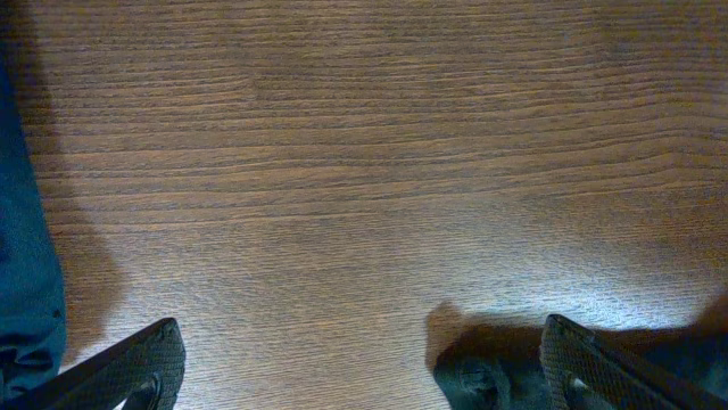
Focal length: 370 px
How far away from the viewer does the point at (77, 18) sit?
0.140 metres
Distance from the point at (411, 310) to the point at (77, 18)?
0.187 metres
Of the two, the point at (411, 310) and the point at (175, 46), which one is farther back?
the point at (411, 310)
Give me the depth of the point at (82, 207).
0.157 metres
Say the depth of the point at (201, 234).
0.165 metres
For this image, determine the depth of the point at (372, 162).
0.165 metres
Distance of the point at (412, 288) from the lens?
0.181 metres
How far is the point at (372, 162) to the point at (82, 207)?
0.126 metres
